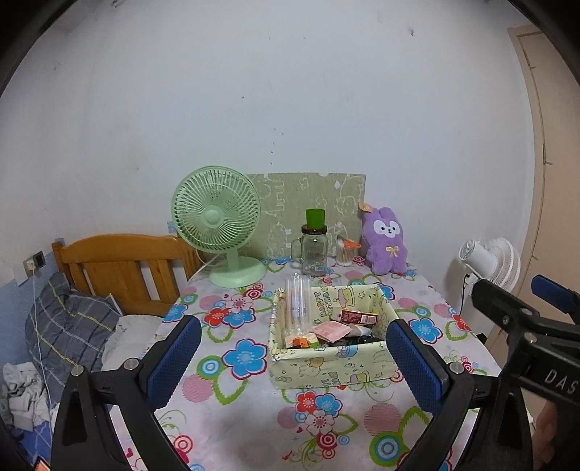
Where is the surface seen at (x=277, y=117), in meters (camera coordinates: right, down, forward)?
(-0.047, -0.418, 0.595)

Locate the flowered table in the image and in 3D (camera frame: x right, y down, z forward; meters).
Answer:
(225,402), at (-0.103, 0.230, 0.277)

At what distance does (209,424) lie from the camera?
0.236 m

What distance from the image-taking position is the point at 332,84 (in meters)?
0.552

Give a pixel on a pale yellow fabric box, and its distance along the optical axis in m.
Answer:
[328,366], 0.276 m

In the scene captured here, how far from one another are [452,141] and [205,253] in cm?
103.0

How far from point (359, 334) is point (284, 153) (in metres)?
0.553

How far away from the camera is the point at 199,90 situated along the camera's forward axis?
53.7 centimetres

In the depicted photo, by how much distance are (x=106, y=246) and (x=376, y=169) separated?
1.079 m

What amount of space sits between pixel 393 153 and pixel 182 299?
31.11 inches

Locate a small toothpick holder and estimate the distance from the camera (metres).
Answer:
[344,252], 0.679 metres

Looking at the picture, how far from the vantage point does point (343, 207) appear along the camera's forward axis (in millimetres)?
714

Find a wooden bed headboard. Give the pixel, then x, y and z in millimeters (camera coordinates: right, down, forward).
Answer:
(120, 268), at (-725, 64, 733)

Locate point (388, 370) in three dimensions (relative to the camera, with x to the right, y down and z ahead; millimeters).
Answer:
(148, 181, 288)

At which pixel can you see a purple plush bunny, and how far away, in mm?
(385, 242), 629 mm

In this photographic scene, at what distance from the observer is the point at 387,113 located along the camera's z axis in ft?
1.929

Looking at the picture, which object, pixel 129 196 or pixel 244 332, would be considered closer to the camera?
pixel 244 332

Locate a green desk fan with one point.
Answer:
(218, 225)

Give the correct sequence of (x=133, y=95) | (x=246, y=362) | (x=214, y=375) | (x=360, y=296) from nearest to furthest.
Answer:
(x=214, y=375) → (x=246, y=362) → (x=360, y=296) → (x=133, y=95)

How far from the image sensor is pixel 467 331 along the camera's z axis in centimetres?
36.7

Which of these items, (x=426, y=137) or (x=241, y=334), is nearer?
(x=241, y=334)

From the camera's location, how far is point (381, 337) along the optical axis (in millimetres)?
347

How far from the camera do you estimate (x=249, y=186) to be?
0.480 m
